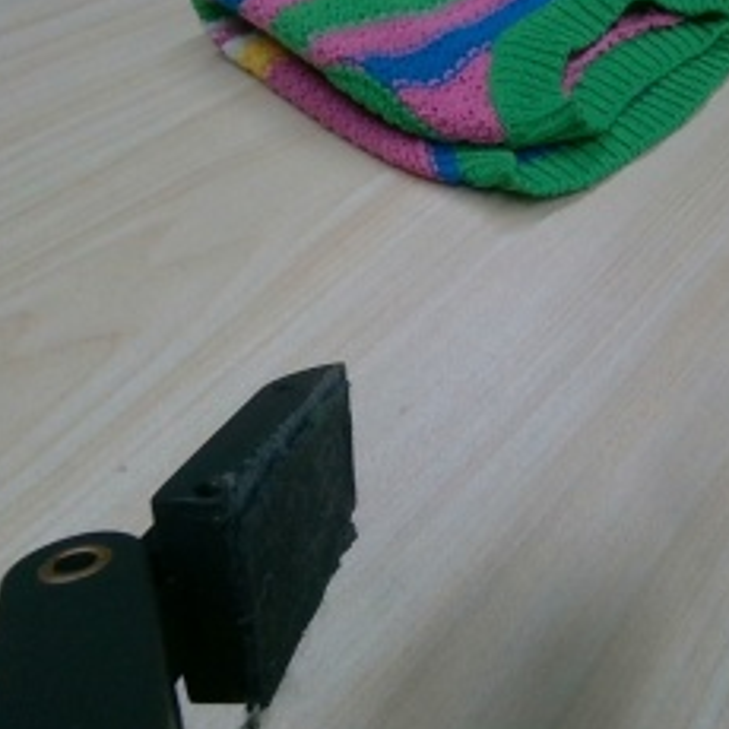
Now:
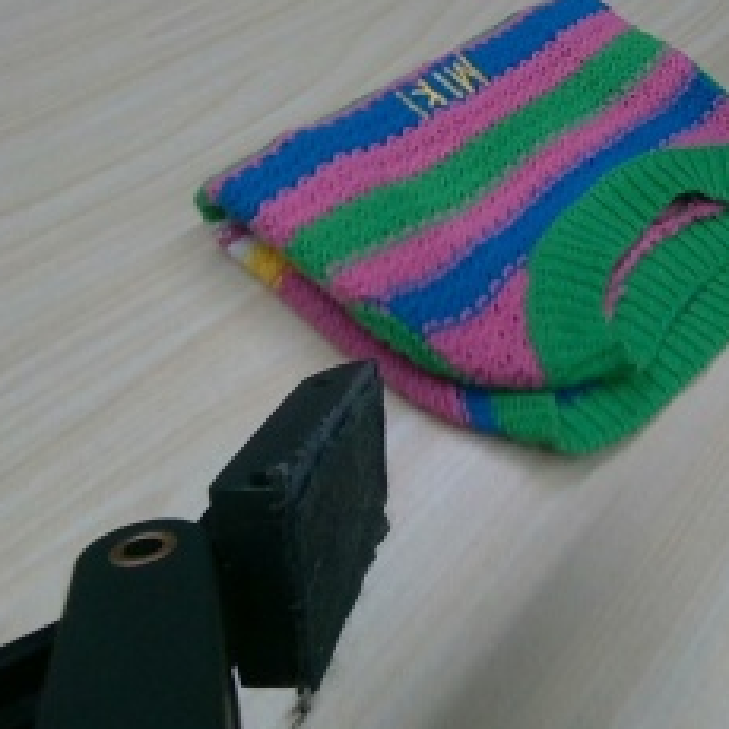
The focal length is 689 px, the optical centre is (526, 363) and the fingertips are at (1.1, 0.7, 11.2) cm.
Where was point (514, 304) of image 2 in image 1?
[477, 77]
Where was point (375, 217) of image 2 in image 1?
[353, 4]
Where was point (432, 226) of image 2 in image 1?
[405, 18]
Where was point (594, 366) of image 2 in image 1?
[548, 123]
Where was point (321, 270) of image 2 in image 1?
[303, 39]
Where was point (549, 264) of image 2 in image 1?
[511, 49]
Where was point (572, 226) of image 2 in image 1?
[534, 25]
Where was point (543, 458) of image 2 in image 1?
[503, 202]
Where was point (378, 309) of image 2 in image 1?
[353, 67]
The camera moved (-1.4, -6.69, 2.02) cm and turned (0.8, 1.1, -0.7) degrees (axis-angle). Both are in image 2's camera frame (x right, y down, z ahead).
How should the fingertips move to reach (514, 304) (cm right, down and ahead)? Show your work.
In image 1: (477, 77)
Lens distortion: small
Without the rotation = (477, 77) rotated by (-0.8, -1.1, 0.7) degrees = (467, 87)
Shift in y = 87 − 304 = -217 px
Pixels from centre = 87 − 363 = -276 px
Depth = (focal length × move down − pixels from centre × move ahead) ÷ shift = (689 × (-6.69) − (-276) × 2.02) ÷ (-217) = (-4609.41 − (-557.52)) ÷ (-217) = -4051.89 ÷ (-217) = 18.7 cm
Right of the camera = (x − centre x) × depth ÷ focal length = (514 − 526) × 18.7 ÷ 689 = -0.3 cm
Down from the camera = (y − centre y) × depth ÷ focal length = (304 − 363) × 18.7 ÷ 689 = -1.6 cm
From the fingertips = (right, down, depth) − fingertips = (-0.3, -1.6, 18.7) − (1.1, 0.7, 11.2) = (-1.4, -2.3, 7.5) cm
Would closing now pinch that exact spot? no
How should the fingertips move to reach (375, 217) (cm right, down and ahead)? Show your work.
In image 1: (353, 4)
Lens distortion: small
Without the rotation = (353, 4) rotated by (-0.8, -1.1, 0.7) degrees = (345, 12)
Shift in y = 12 − 217 = -205 px
Pixels from centre = 12 − 363 = -351 px
Depth = (focal length × move down − pixels from centre × move ahead) ÷ shift = (689 × (-6.69) − (-351) × 2.02) ÷ (-205) = (-4609.41 − (-709.02)) ÷ (-205) = -3900.39 ÷ (-205) = 19.0 cm
Right of the camera = (x − centre x) × depth ÷ focal length = (375 − 526) × 19.0 ÷ 689 = -4.2 cm
Down from the camera = (y − centre y) × depth ÷ focal length = (217 − 363) × 19.0 ÷ 689 = -4.0 cm
From the fingertips = (right, down, depth) − fingertips = (-4.2, -4.0, 19.0) − (1.1, 0.7, 11.2) = (-5.3, -4.7, 7.8) cm
Would closing now pinch that exact spot? no
